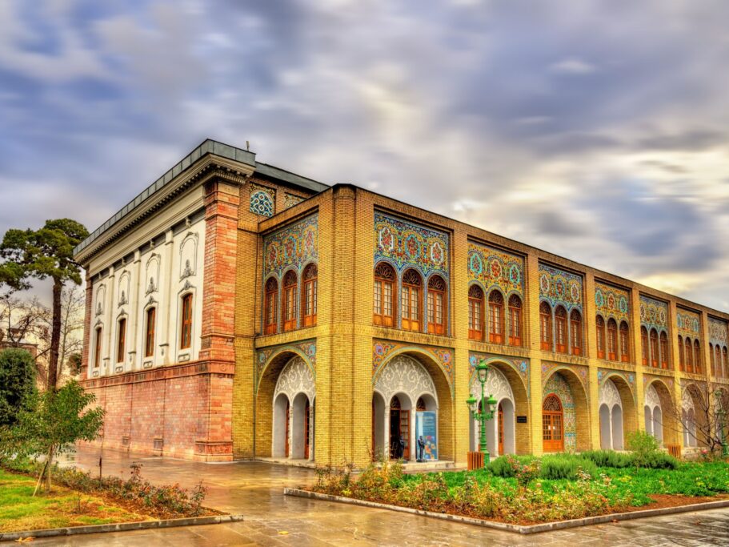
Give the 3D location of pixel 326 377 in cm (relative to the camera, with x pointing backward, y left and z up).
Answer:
(-2079, 116, -323)

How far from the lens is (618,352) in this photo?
3344 cm

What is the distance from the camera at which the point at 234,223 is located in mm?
25399

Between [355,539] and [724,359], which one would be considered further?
[724,359]

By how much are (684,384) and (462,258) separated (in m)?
20.3

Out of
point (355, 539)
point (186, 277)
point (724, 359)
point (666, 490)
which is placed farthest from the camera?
point (724, 359)

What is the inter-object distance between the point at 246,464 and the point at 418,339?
7.19 metres

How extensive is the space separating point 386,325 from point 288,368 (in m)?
4.31

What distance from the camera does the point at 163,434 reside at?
26348 millimetres

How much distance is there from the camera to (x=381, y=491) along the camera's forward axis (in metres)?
13.0

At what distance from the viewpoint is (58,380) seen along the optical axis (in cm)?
4696

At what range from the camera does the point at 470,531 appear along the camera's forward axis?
10.1 metres

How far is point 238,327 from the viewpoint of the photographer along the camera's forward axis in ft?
81.6

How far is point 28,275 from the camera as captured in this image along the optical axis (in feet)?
141

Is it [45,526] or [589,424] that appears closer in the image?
[45,526]

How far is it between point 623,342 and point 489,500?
25254 millimetres

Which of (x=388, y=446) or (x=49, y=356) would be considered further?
(x=49, y=356)

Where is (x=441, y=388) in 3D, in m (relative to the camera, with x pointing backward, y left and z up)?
(-23.89, -2.75, -4.09)

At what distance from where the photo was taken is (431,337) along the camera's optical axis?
76.7 feet

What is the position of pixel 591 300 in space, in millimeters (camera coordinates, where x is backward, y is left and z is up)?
(-31652, -10813, -1295)

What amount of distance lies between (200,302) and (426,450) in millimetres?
10005

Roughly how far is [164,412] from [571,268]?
18975 mm

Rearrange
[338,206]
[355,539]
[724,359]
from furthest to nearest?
[724,359]
[338,206]
[355,539]
